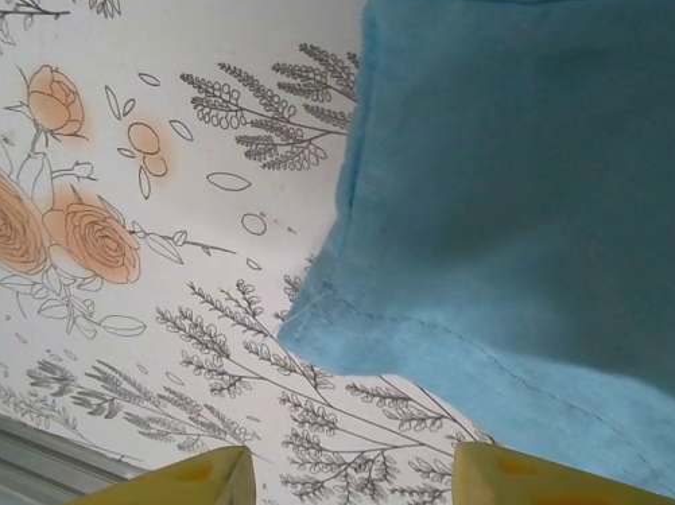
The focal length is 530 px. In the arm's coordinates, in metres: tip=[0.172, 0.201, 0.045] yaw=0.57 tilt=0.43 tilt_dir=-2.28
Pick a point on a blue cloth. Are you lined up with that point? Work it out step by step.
Blue cloth: at (549, 251)
Going straight down, the gripper lands at: (414, 345)
Error right in the picture ≈ 0.024 m
Error up in the picture ≈ 0.030 m
Picture right, in the arm's axes = (cos(yaw), sin(yaw)) = (cos(0.57), sin(0.57)) = (0.842, 0.540)
Picture up, in the arm's axes = (-sin(yaw), cos(yaw)) = (-0.540, 0.842)
Move = error right · picture right + error up · picture up = 0.024 · (0.842, 0.540) + 0.030 · (-0.540, 0.842) = (0.004, 0.038) m
Target = tip + move = (0.172, 0.201) + (0.004, 0.038) = (0.176, 0.239) m
Distance to move = √(0.004² + 0.038²) = 0.038 m
Lined up (within 0.02 m)? 0.038 ≥ 0.02, so no
